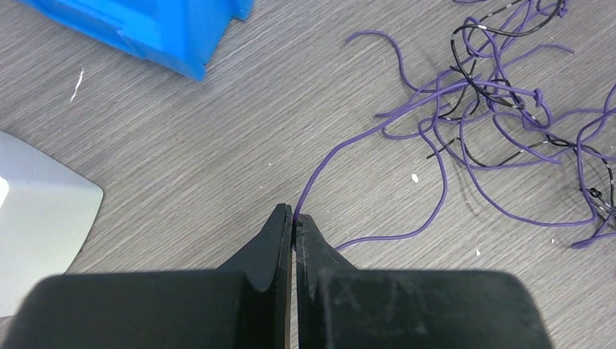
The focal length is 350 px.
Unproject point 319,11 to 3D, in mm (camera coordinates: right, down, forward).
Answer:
(8, -116, 247)

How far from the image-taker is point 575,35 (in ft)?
0.803

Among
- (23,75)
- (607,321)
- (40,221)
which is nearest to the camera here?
(40,221)

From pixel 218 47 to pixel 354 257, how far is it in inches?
6.74

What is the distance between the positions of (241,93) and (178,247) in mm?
111

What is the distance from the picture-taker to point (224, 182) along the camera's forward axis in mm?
228

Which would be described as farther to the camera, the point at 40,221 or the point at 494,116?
the point at 494,116

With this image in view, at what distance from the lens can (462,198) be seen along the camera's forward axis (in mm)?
227

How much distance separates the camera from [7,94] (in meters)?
0.236

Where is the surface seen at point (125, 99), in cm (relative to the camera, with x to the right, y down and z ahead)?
(-12.6, -5.2, 23.6)

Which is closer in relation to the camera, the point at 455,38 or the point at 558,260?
the point at 558,260

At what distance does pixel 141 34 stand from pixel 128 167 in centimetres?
8.9

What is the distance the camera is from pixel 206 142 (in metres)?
0.232

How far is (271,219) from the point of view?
13.2 cm

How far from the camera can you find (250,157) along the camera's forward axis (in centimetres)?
23.0

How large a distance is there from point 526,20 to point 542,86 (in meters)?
0.049

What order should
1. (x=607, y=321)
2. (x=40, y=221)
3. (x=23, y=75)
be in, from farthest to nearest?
(x=23, y=75) → (x=607, y=321) → (x=40, y=221)

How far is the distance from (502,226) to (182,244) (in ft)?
0.682

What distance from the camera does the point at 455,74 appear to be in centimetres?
24.0

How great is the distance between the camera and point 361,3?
0.813 feet

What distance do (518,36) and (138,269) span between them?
0.297m

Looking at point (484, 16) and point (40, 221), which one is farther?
point (484, 16)

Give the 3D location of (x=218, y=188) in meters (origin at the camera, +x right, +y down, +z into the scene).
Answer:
(-0.060, 0.009, 0.227)
